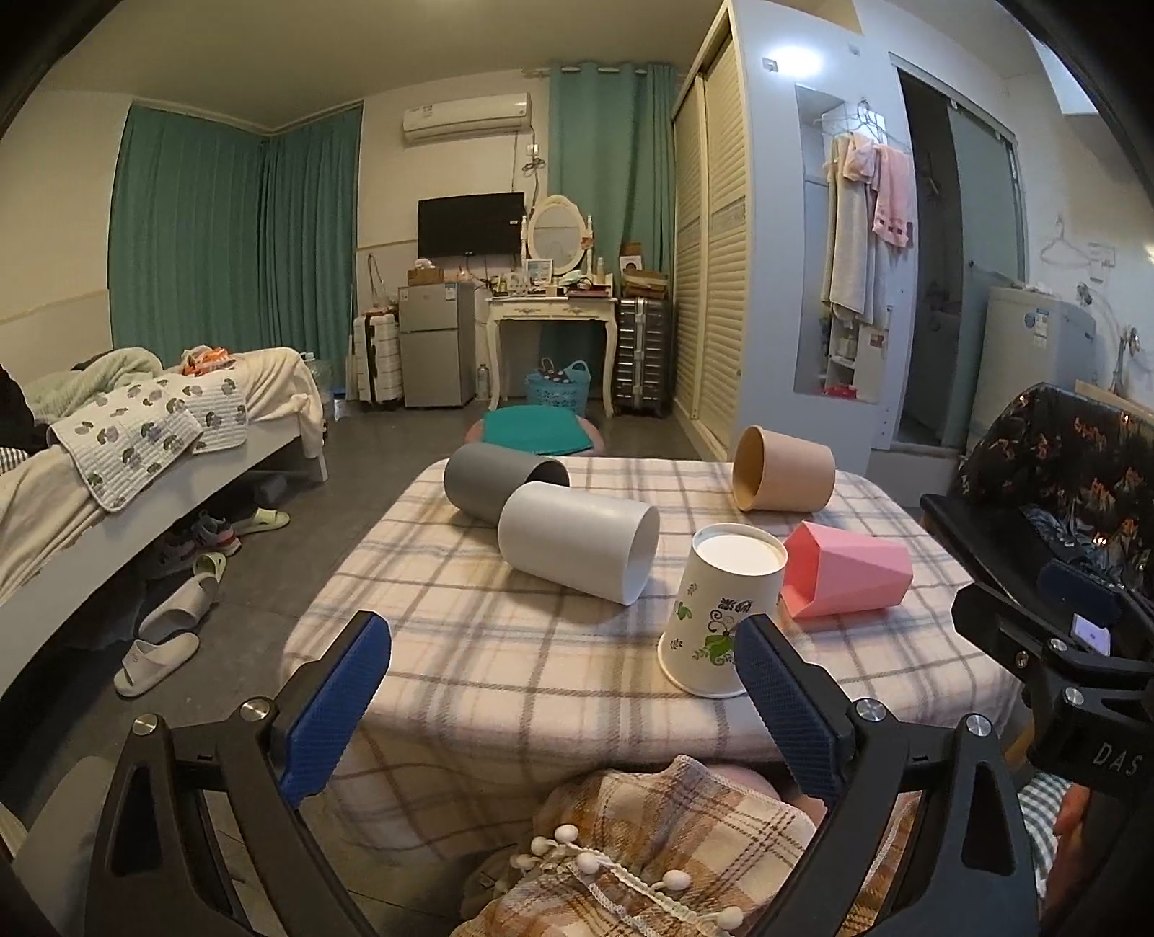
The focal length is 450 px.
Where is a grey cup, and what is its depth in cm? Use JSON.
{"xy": [482, 473], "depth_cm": 38.0}
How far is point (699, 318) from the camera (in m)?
1.998
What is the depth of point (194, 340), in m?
2.146
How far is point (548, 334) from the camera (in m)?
2.697
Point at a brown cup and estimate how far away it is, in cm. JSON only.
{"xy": [779, 473], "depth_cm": 38.5}
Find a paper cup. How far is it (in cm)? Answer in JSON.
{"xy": [735, 567], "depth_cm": 20.5}
